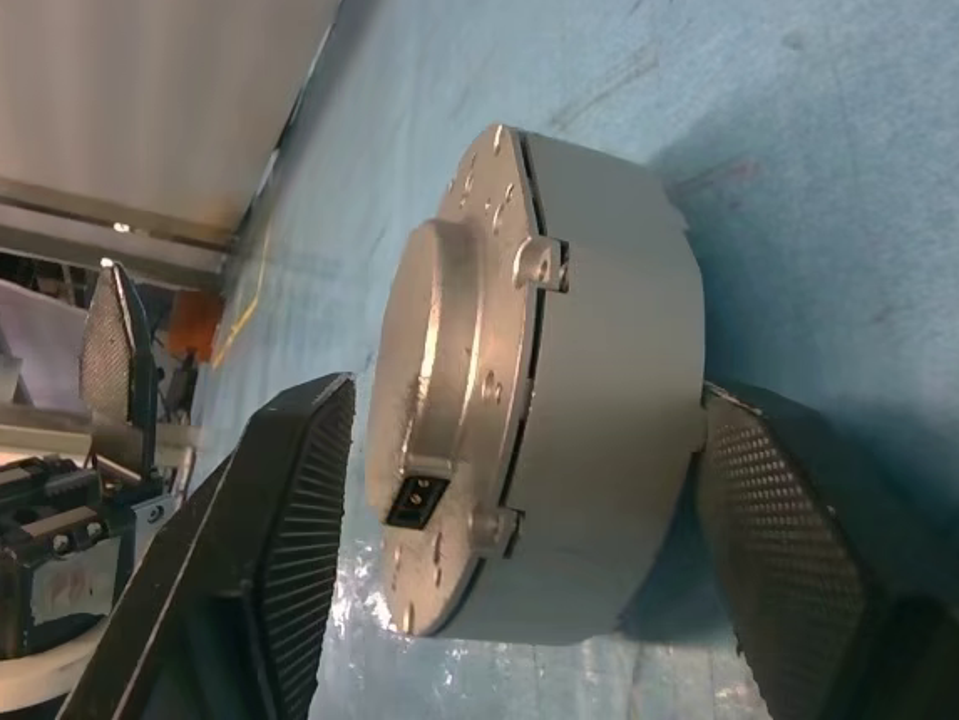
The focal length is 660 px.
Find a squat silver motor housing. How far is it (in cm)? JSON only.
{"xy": [536, 427], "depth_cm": 9.1}
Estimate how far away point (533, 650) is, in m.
0.156
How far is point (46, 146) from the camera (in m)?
0.860
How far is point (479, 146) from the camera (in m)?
0.132
